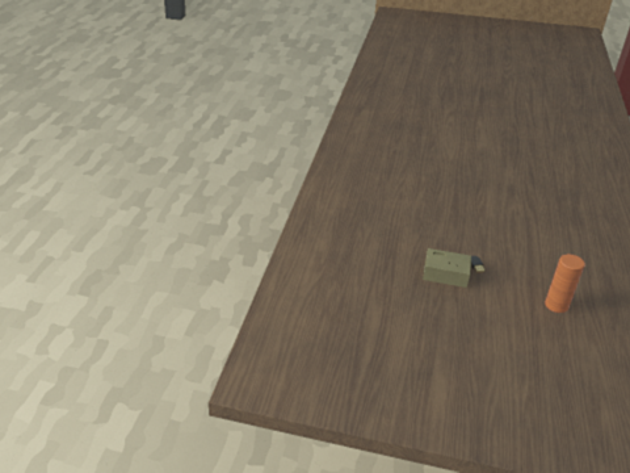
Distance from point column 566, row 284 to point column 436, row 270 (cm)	18.7
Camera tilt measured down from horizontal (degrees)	37
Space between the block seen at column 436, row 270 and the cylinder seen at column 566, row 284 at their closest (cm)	11.8
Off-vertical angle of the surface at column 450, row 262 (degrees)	89
